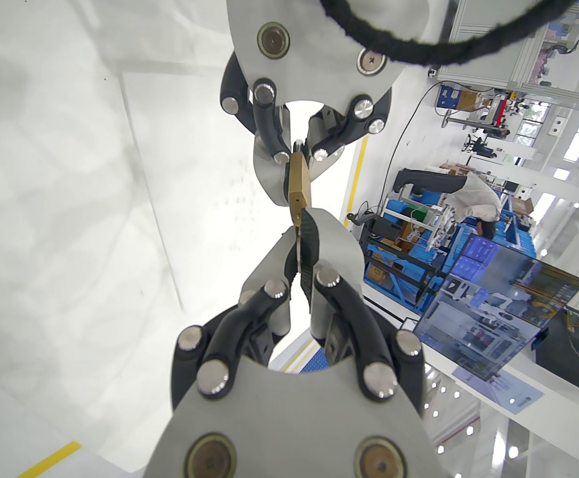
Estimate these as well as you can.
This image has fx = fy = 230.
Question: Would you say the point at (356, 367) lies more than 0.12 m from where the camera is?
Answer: Nope.

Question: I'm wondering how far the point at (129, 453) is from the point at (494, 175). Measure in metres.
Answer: Around 7.682 m, point to point.

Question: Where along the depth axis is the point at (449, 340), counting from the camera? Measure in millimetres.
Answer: Roughly 2189 mm from the viewpoint.

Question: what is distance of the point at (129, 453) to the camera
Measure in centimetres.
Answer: I'd estimate 41.2 cm.

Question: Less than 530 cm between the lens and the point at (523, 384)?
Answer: Yep.

